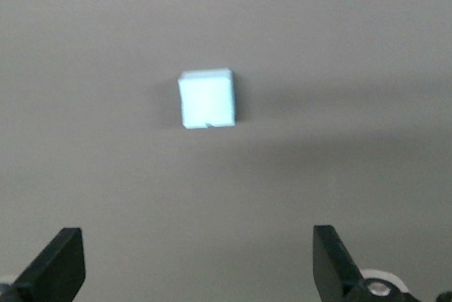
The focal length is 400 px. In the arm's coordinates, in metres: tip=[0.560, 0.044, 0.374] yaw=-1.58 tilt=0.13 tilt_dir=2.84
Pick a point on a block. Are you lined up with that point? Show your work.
Block: at (206, 88)
Spot straight below the gripper: (225, 98)
Offset right in the image ≈ -0.023 m
Offset up in the image ≈ 0.012 m
Image right, in the arm's axes = (cos(yaw), sin(yaw)) = (cos(-1.58), sin(-1.58)) = (-0.009, -1.000)
Image up, in the arm's axes = (-sin(yaw), cos(yaw)) = (1.000, -0.009)
Move = offset right * image right + offset up * image up = -0.023 * (-0.009, -1.000) + 0.012 * (1.000, -0.009) = (0.012, 0.023) m
New position = tip + move = (0.560, 0.044) + (0.012, 0.023) = (0.572, 0.067) m
Distance to move = sqrt(0.012^2 + 0.023^2) = 0.026 m
Lined up (within 0.02 m)? 0.026 >= 0.02, so no
